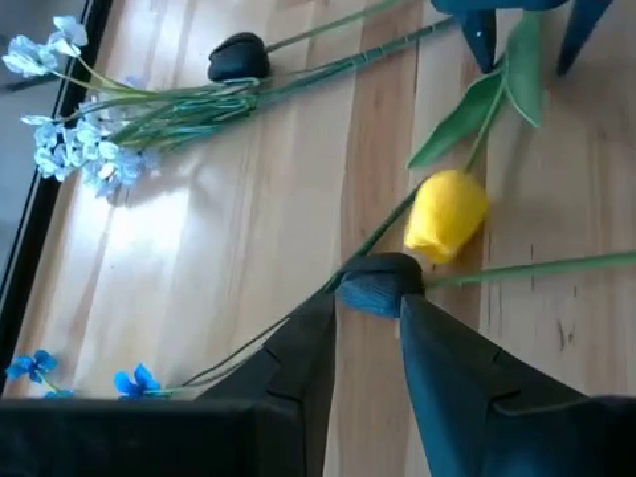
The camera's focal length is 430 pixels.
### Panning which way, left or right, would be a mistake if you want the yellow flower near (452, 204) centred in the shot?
left

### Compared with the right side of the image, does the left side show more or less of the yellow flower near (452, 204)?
less

